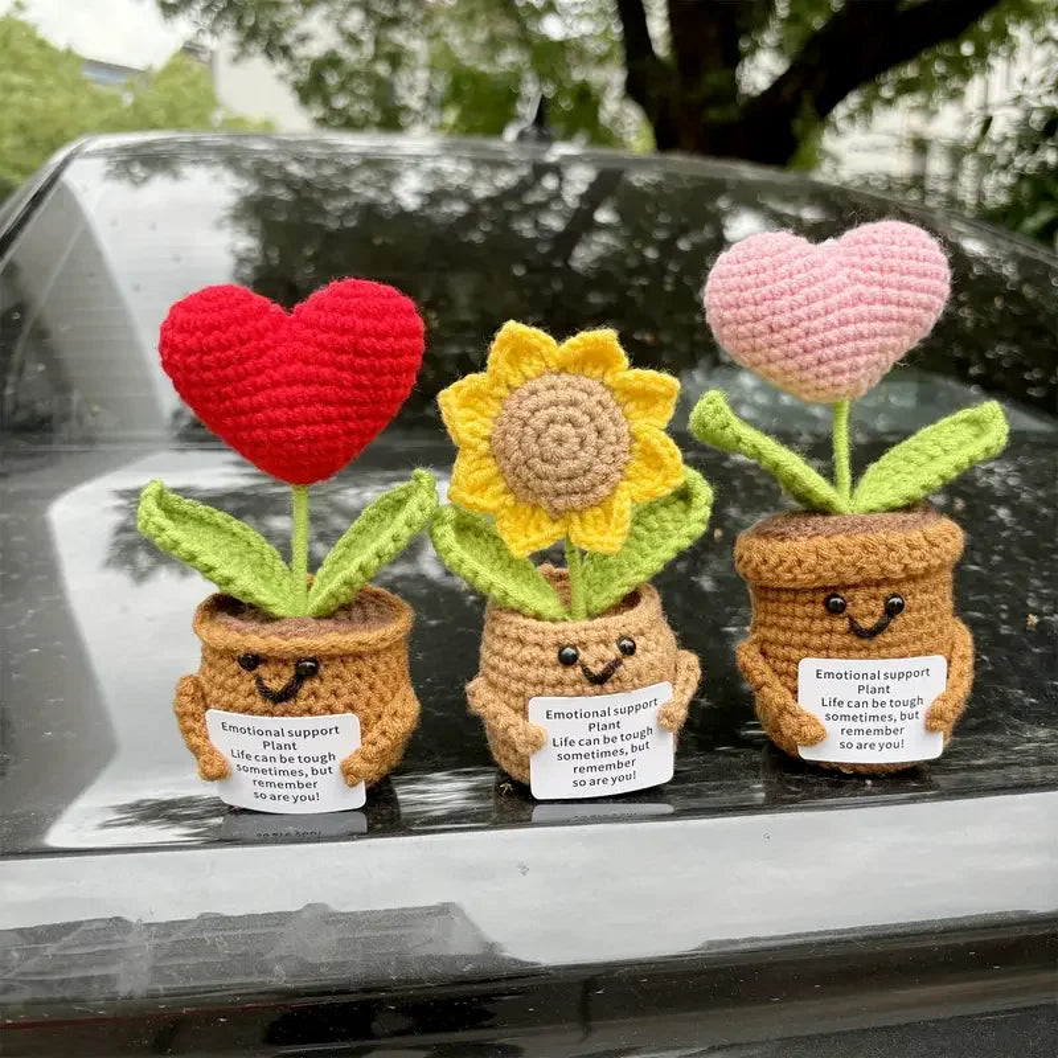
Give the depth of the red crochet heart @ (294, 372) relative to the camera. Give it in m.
0.366 meters
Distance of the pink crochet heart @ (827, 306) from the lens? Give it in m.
0.381 meters
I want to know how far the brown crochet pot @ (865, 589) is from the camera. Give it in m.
0.381 meters
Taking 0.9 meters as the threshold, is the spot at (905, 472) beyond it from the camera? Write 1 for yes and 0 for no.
0
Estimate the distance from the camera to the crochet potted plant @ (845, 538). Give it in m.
0.380 meters
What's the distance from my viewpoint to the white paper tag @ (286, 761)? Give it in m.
0.373 meters
